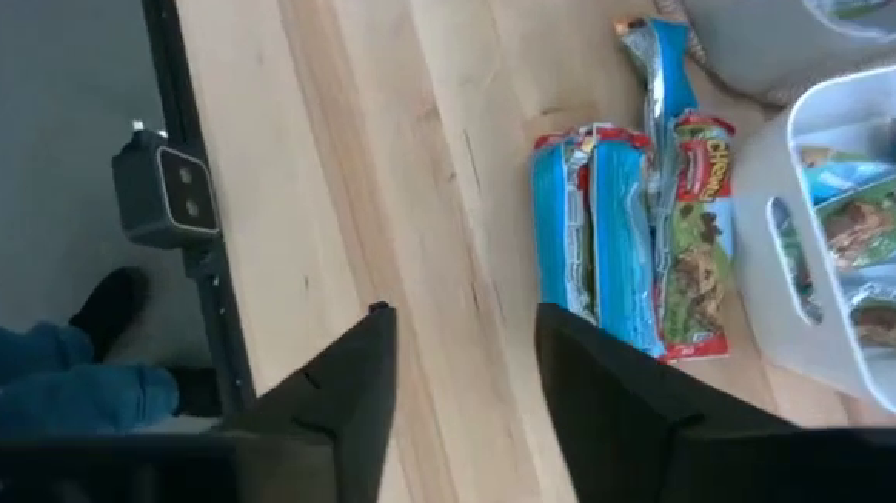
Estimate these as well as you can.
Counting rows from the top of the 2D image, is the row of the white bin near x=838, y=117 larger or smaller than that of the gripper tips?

Smaller.

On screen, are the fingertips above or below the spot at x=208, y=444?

Above.

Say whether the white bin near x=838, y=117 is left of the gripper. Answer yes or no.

No.

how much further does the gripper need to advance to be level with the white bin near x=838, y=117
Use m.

0.160 m.

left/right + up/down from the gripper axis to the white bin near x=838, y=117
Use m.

Right: 0.194 m and up: 0.027 m.

